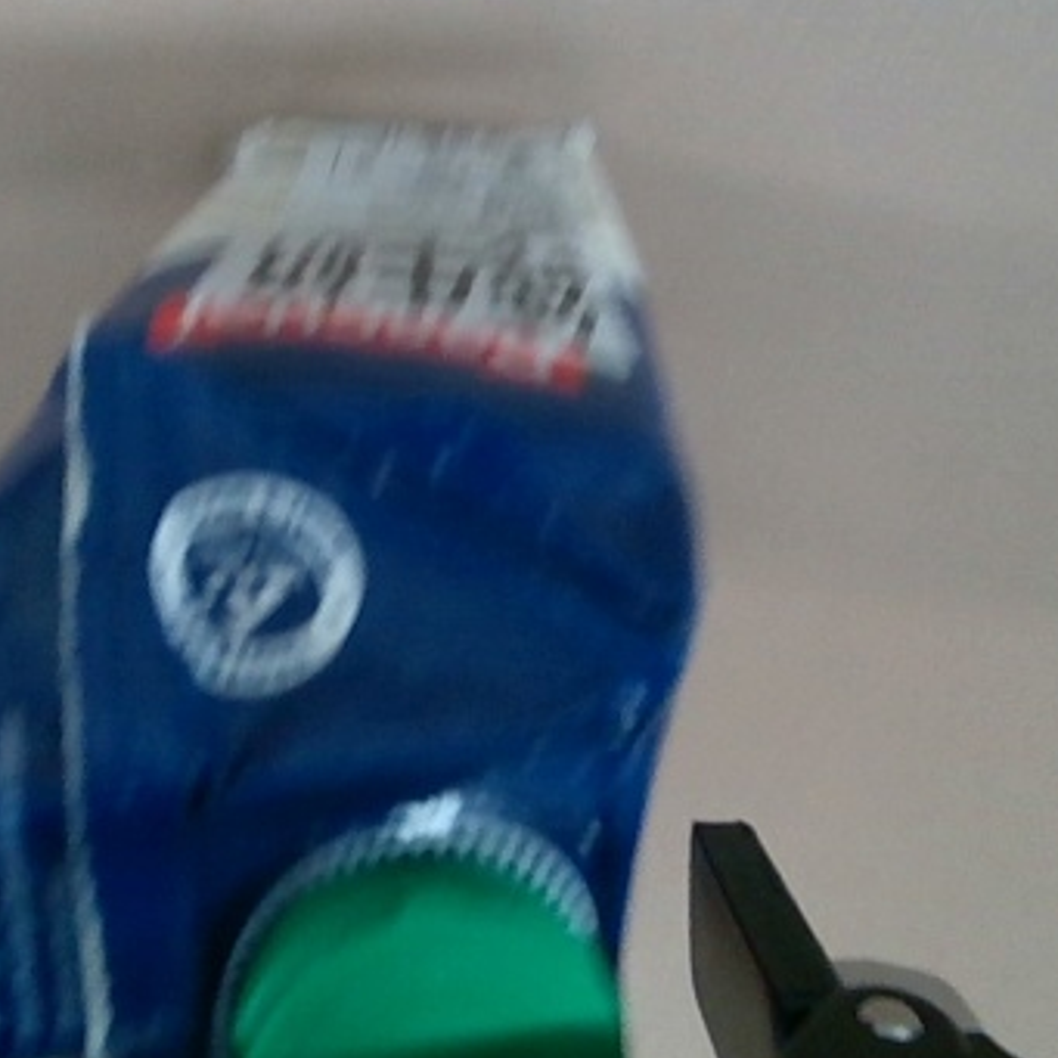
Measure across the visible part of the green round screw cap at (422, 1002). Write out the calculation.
Actual size ≈ 3.0 cm
Endpoints: (237, 1002), (618, 1002)
Size in pixels = 618 − 237 = 381 px
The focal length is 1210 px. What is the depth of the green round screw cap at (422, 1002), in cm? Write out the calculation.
Distance from the camera = focal length × actual size ÷ size in pixels = 1210 × 3.0 ÷ 381 = 9.5 cm
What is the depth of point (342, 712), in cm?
9.6
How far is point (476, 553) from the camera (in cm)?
10.1
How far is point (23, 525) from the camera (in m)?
0.104
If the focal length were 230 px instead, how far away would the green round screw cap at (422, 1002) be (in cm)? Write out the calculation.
Distance from the camera = focal length × actual size ÷ size in pixels = 230 × 3.0 ÷ 381 = 1.8 cm
